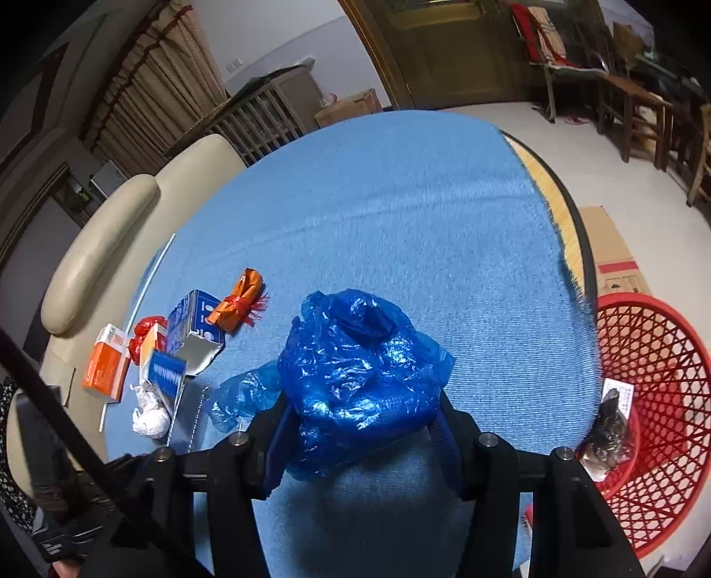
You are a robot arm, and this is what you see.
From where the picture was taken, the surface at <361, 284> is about 22.5 centimetres away.
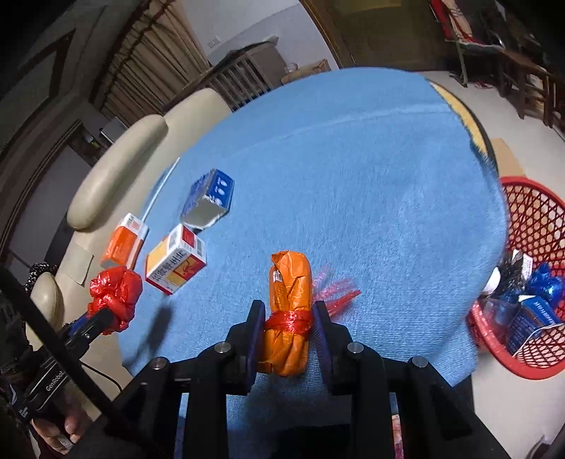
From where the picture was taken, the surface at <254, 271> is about 20.9 centimetres away.
